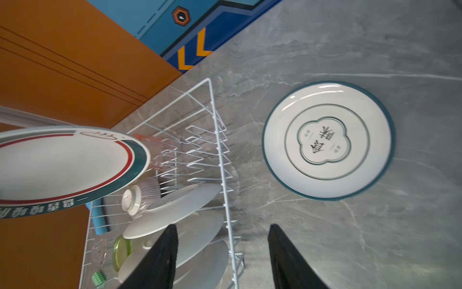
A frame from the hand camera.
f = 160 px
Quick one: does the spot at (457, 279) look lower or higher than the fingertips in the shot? lower
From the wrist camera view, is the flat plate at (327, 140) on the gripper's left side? no
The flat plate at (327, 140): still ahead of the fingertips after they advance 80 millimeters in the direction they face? yes
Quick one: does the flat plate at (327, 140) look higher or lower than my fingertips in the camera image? higher
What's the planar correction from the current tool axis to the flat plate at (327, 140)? right 166 millimeters, down 30 millimeters
